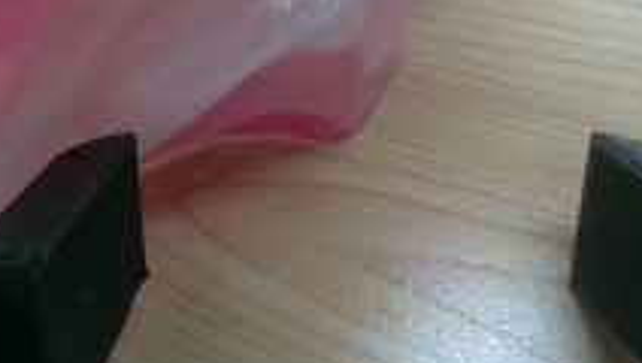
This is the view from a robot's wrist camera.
the surface at (625,13)–the surface at (601,49) distance ... 12 millimetres
the surface at (607,158)–the surface at (286,77) distance ... 48 millimetres
the surface at (122,361)–the surface at (640,210) distance ... 79 millimetres
camera distance difference the surface at (601,49) vs the surface at (286,77) ... 26 millimetres
the surface at (625,13) depth value ... 134 millimetres
the surface at (640,210) distance from viewpoint ... 79 millimetres
